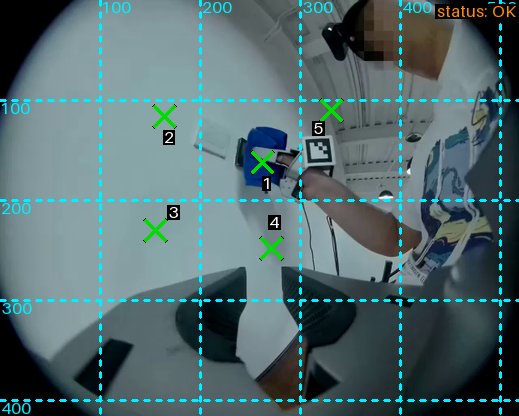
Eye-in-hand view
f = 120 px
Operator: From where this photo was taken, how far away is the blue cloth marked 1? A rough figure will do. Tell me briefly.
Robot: Looks like 28 centimeters.
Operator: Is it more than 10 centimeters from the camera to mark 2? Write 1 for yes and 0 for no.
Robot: 1
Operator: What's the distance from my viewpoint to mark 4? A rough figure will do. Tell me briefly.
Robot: Depth: 44 centimeters.
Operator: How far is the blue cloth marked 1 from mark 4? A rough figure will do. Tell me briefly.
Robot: Just about 31 centimeters.
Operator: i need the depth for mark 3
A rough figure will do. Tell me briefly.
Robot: Maybe 19 centimeters.
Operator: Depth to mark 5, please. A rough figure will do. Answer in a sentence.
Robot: Mark 5 sits about 148 centimeters away.
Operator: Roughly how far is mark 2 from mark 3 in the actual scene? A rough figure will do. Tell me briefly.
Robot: ~25 centimeters
